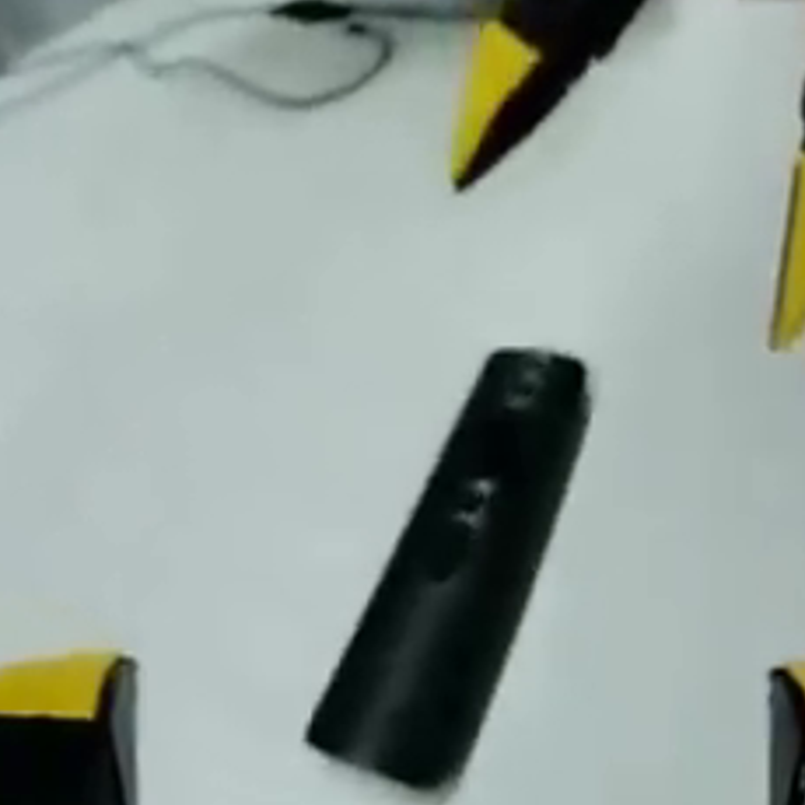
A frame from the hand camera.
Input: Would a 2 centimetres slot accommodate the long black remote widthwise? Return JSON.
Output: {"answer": false}
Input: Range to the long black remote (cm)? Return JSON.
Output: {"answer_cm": 16.8}
